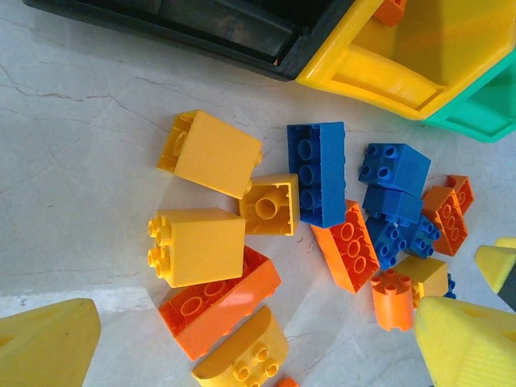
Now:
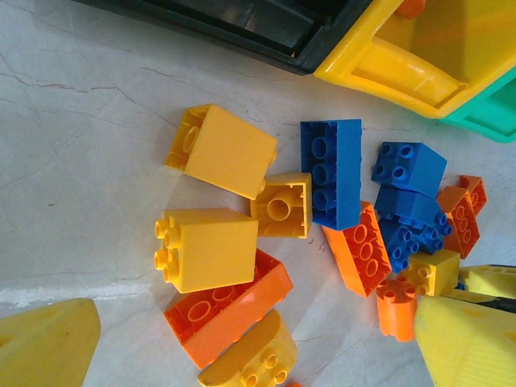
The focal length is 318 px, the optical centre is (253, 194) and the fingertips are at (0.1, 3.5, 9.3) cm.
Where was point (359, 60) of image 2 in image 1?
[338, 67]
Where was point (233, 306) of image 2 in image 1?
[223, 300]
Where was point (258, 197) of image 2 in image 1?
[245, 196]
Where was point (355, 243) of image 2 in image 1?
[343, 241]
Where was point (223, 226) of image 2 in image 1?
[212, 224]
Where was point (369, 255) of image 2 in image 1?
[357, 252]
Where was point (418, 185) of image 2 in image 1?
[402, 184]
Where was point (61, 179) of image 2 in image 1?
[59, 182]
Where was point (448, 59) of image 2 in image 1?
[427, 63]
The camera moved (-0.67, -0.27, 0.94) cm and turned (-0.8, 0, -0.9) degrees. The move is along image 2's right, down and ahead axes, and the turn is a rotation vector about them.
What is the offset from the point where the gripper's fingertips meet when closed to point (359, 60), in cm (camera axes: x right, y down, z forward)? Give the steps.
In image 1: (338, 67)
Lens distortion: small
With the camera's turn undone = (338, 67) rotated by (0.8, 0, 0.9) degrees = (341, 63)
Shift in x = 341 - 359 = -18 px
Pixels from centre = 341 - 253 = 88 px
Depth = (focal length * move right - pixels from centre * move ahead) / shift = (318 * (-0.67) - 88 * 0.94) / (-18) = (-213.06 - 82.72) / (-18) = -295.78 / (-18) = 16.4 cm
Right of the camera: about 5.6 cm
Down from the camera: about -7.0 cm
From the fingertips = (right, down, depth) - fingertips = (5.6, -7.0, 16.4) - (0.1, 3.5, 9.3) = (5.5, -10.5, 7.1) cm
Between the fingers? no
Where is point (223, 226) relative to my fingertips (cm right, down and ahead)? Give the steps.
In image 1: (212, 224)
Lens distortion: small, but there's too little parallax to triangulate reliably
Estimated depth: about 14.4 cm
Right of the camera = (x - centre x) * depth / focal length = (223 - 253) * 14.4 / 318 = -1.4 cm
Down from the camera = (y - centre y) * depth / focal length = (226 - 194) * 14.4 / 318 = 1.4 cm
From the fingertips = (right, down, depth) - fingertips = (-1.4, 1.4, 14.4) - (0.1, 3.5, 9.3) = (-1.5, -2.1, 5.1) cm
Between the fingers? no
